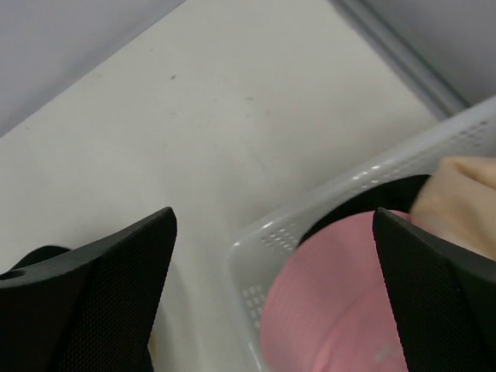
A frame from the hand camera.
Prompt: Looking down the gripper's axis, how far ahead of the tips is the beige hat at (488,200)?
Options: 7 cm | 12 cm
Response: 7 cm

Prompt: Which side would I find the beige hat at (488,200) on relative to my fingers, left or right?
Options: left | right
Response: right

